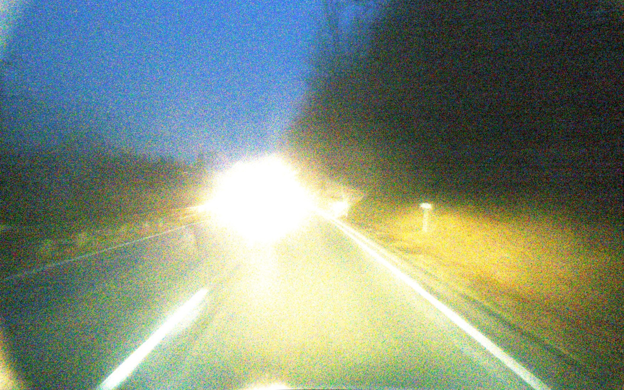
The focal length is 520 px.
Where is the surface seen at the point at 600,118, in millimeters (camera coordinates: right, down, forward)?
(7168, -1766, 13266)

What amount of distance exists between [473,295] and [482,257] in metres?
3.30

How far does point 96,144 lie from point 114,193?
9.52 meters

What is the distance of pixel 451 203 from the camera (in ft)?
58.7

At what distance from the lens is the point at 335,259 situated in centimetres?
1254

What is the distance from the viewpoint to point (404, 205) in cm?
2350

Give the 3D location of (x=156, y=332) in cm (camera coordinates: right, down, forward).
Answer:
(-176, 147, 576)

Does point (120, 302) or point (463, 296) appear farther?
point (463, 296)

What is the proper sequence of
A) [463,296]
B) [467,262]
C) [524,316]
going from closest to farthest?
[524,316], [463,296], [467,262]

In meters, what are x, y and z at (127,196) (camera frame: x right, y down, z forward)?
(-20.92, 0.47, 57.85)

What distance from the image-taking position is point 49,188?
145 ft

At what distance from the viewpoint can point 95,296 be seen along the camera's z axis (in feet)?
24.3

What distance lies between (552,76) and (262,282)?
10.6 meters

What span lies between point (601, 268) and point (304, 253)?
7.26 m

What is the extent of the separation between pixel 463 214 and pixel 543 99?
4.49 m

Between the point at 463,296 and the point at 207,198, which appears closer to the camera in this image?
the point at 463,296

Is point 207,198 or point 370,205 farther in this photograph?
point 207,198

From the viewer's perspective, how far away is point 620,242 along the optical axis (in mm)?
7689

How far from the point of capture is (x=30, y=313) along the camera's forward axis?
247 inches

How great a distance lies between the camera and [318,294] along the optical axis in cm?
794

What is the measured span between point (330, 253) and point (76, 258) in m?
6.06

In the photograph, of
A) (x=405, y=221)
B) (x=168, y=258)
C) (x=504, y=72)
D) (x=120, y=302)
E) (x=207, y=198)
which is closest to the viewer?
(x=120, y=302)

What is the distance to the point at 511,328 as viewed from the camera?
20.1 feet
